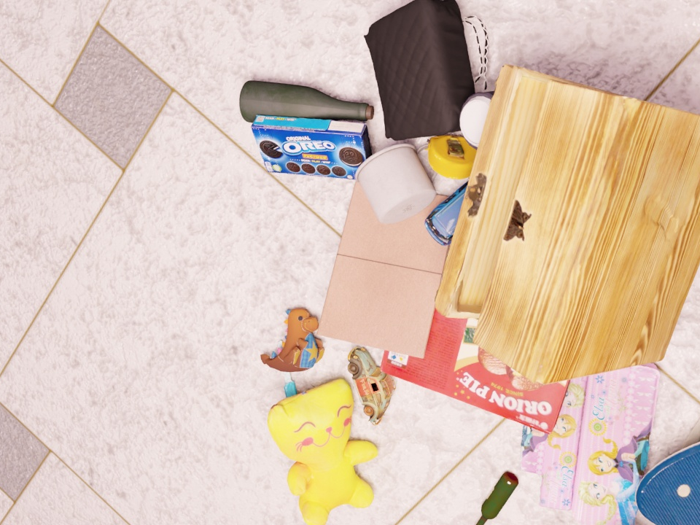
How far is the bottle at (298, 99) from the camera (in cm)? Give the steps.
Edge pixels: (239, 105), (372, 105)
Actual size ≈ 17.2 cm
Apparent size = 372 - 239 = 133 px
Focal length ≈ 670 px
Depth = focal length × actual size / apparent size = 670 × 17.2 / 133 = 86.6 cm
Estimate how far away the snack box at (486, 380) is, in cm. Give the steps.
Edge pixels: (384, 352), (558, 417)
Actual size ≈ 23.8 cm
Apparent size = √((558 - 384)² + (417 - 352)²) = 186 px
Depth = focal length × actual size / apparent size = 670 × 23.8 / 186 = 85.7 cm
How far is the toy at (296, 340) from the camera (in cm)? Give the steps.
Edge pixels: (306, 309), (272, 368)
Actual size ≈ 9.7 cm
Apparent size = √((306 - 272)² + (368 - 309)²) = 68 px
Depth = focal length × actual size / apparent size = 670 × 9.7 / 68 = 95.6 cm
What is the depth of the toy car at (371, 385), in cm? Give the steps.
Edge pixels: (353, 348), (380, 421)
Actual size ≈ 10.8 cm
Apparent size = √((380 - 353)² + (421 - 348)²) = 78 px
Depth = focal length × actual size / apparent size = 670 × 10.8 / 78 = 92.8 cm
